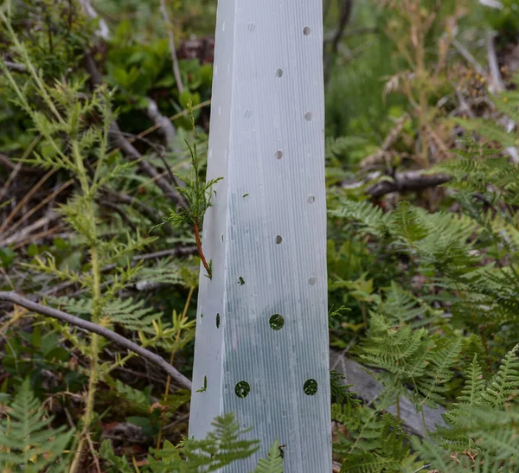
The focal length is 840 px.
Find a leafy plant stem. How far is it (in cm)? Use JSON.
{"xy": [170, 362], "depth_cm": 95.6}
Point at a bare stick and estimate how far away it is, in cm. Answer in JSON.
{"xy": [400, 182], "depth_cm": 131.2}
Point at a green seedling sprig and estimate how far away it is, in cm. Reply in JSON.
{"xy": [194, 199], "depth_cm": 79.3}
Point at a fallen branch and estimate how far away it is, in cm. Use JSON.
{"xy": [375, 390], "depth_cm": 100.1}
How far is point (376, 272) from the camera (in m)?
1.18
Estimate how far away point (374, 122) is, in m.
1.76
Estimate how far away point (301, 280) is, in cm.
76.3
